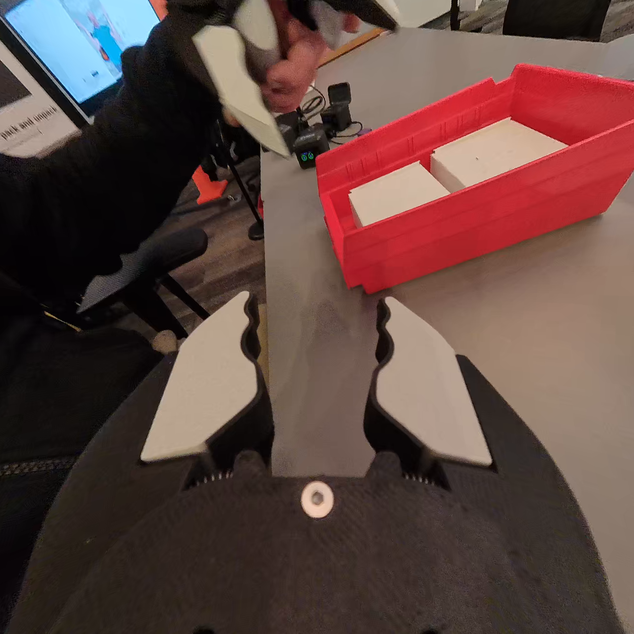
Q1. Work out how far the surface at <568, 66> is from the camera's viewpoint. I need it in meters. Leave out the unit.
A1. 0.498

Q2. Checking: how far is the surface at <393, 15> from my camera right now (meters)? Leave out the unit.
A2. 0.165

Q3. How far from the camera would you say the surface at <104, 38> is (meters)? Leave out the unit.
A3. 2.487

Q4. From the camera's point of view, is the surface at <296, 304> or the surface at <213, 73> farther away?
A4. surface at <296, 304>

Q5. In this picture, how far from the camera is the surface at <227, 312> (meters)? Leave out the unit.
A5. 0.108

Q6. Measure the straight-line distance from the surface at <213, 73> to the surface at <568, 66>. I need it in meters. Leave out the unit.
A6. 0.699

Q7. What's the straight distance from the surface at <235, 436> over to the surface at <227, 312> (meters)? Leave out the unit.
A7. 0.055

